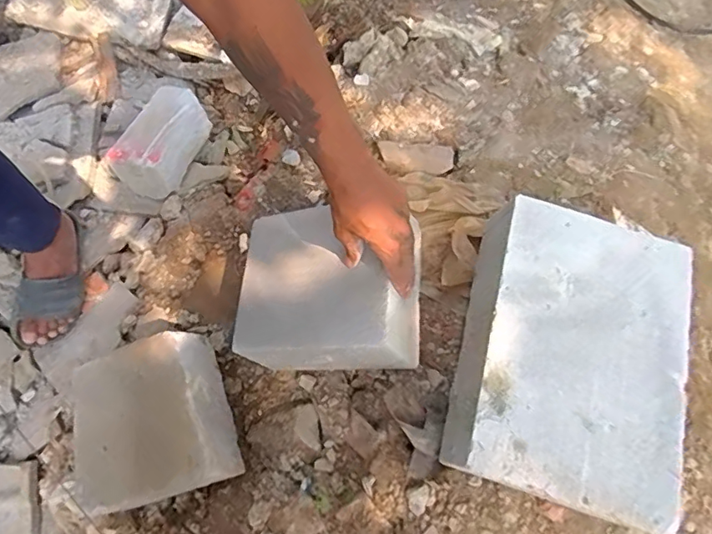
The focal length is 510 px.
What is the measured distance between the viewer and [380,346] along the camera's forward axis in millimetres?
589

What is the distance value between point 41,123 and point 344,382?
0.795 meters

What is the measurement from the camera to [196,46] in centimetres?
107.1

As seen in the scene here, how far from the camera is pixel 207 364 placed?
2.420 ft

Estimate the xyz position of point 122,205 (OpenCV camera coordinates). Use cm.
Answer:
(-44.7, -11.7, 92.7)

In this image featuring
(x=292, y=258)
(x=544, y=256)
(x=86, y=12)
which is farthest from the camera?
(x=86, y=12)

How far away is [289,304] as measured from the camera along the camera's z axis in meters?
0.651

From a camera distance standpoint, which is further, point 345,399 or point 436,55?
point 436,55

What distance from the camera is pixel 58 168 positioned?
2.975 ft

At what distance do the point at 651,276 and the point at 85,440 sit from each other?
735 mm

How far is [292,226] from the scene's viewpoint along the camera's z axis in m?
0.708

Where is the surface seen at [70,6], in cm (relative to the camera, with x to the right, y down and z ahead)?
(-63.0, -57.6, 102.1)

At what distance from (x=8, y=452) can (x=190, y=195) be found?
0.525 metres

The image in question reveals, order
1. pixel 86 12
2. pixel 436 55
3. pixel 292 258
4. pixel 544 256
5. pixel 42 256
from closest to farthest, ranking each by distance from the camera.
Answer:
pixel 544 256 → pixel 292 258 → pixel 42 256 → pixel 436 55 → pixel 86 12

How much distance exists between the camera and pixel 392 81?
87.0 centimetres

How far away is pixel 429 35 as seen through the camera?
35.90 inches

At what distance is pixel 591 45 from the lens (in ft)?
3.046

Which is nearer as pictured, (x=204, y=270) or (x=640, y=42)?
(x=204, y=270)

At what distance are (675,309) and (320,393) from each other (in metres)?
0.423

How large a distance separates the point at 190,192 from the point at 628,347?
0.724 m

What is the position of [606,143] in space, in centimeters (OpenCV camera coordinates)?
(36.8, -18.9, 81.3)

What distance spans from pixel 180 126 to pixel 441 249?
51.5 cm
